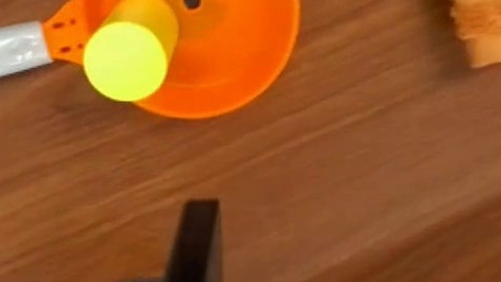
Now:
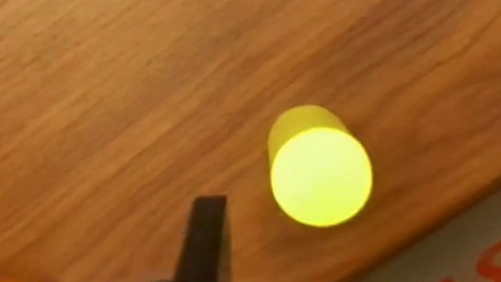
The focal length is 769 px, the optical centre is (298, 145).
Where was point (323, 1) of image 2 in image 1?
[474, 186]
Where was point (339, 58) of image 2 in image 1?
[474, 224]
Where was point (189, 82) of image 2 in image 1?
[370, 227]
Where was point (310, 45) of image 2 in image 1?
[457, 213]
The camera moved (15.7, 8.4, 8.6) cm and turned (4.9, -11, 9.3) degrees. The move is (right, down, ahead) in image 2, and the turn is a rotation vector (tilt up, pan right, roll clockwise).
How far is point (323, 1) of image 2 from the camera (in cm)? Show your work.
In image 1: (474, 186)
Lens distortion: small
Without the rotation = (474, 186) rotated by (-4.9, 11, -9.3) degrees = (650, 213)
Disparity in x = 650 - 323 = 327 px
Pixels from centre = 650 - 298 = 352 px
Depth = (focal length * move right - pixels from centre * move ahead) / disparity = (769 * 15.7 - 352 * 8.6) / 327 = (12073.3 - 3027.2) / 327 = 9046.1 / 327 = 27.7 cm
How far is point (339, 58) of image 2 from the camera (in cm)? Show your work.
In image 1: (474, 224)
Lens distortion: small
Without the rotation = (474, 224) rotated by (-4.9, 11, -9.3) degrees = (658, 254)
Disparity in x = 658 - 339 = 319 px
Pixels from centre = 658 - 298 = 360 px
Depth = (focal length * move right - pixels from centre * move ahead) / disparity = (769 * 15.7 - 360 * 8.6) / 319 = (12073.3 - 3096) / 319 = 8977.3 / 319 = 28.1 cm
